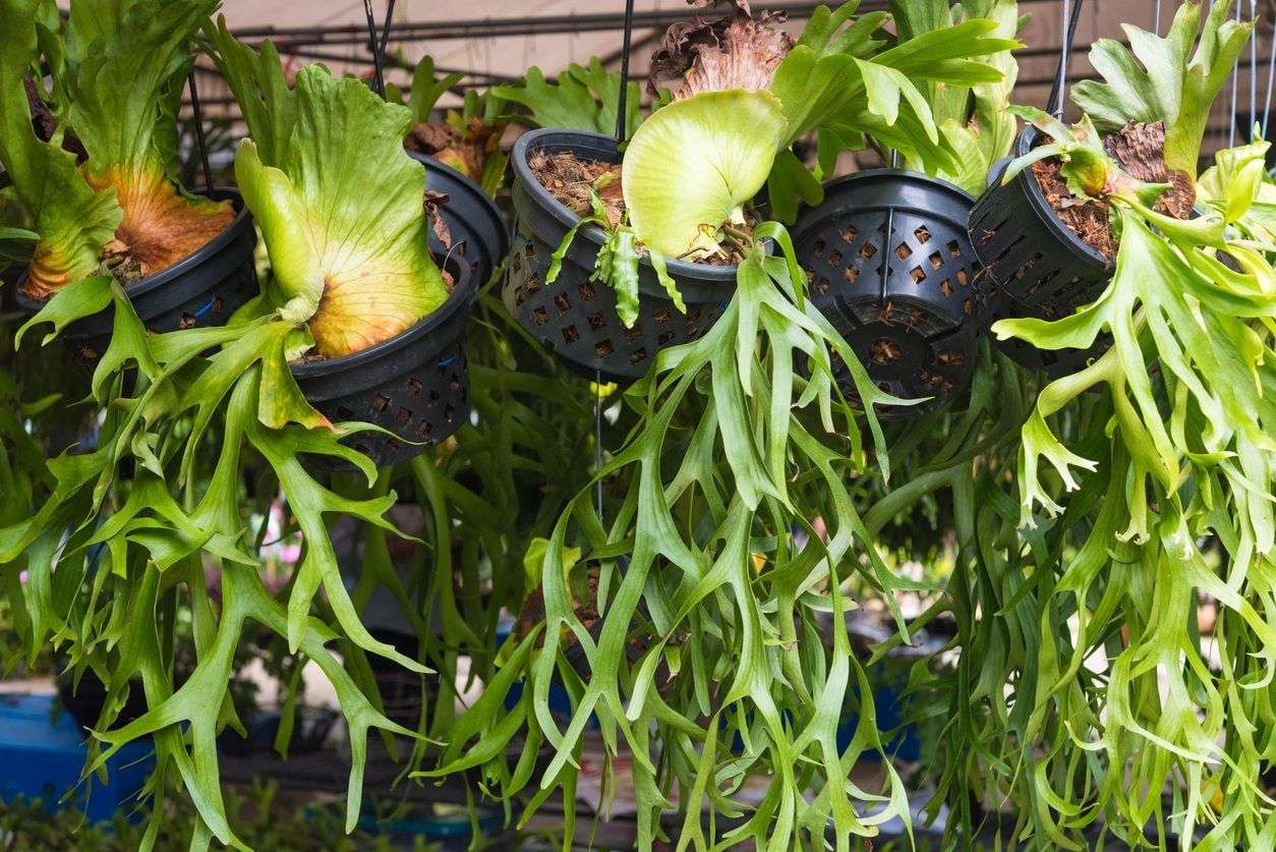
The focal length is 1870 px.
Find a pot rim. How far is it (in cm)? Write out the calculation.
Position in the image: (185, 261)
Edges: (30, 309), (251, 217)
Span in the image = √((251 - 30)² + (309 - 217)²) = 239 px
Actual span ≈ 20.3 cm
Depth = focal length · actual span / span in the image = 1870 · 20.3 / 239 = 158.8 cm
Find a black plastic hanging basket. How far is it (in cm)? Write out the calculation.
Position in the image: (593, 301)
Edges: (514, 146), (657, 350)
Span in the image = √((657 - 514)² + (350 - 146)²) = 249 px
Actual span ≈ 20.2 cm
Depth = focal length · actual span / span in the image = 1870 · 20.2 / 249 = 151.7 cm
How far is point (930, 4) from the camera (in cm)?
163.4
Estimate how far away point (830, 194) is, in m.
1.59
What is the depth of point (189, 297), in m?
1.59
